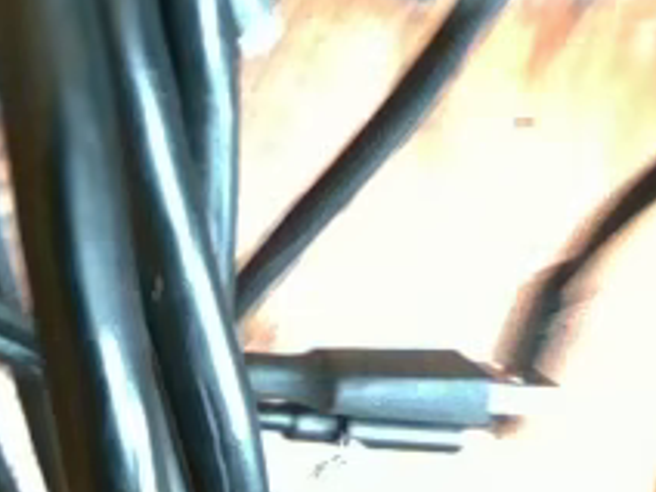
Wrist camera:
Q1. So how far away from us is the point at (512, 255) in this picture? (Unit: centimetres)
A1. Around 26.4 cm.

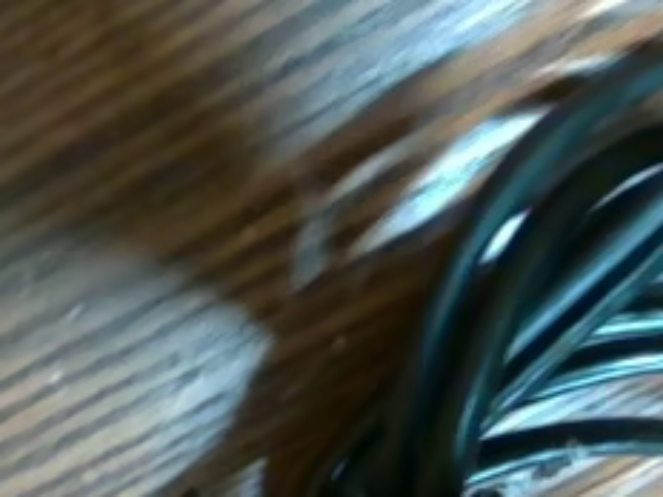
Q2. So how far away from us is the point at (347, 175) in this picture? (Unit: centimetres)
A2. Around 10.1 cm.

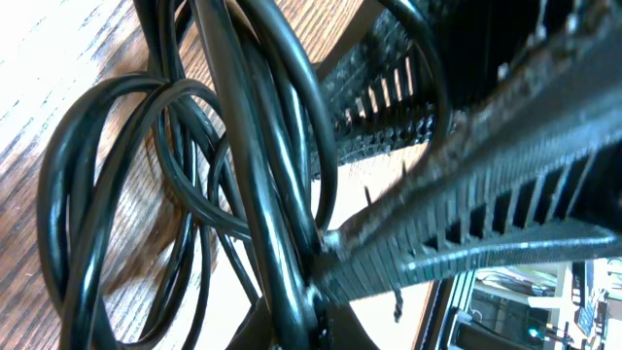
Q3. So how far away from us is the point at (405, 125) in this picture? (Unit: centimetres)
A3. Around 10.7 cm.

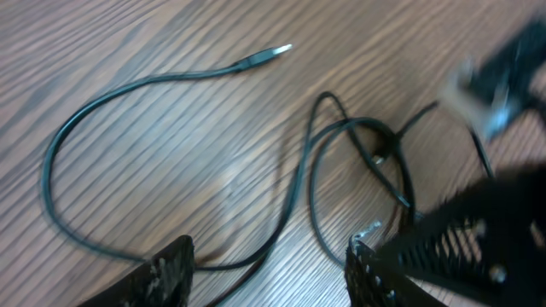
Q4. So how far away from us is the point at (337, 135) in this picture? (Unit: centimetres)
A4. Around 24.3 cm.

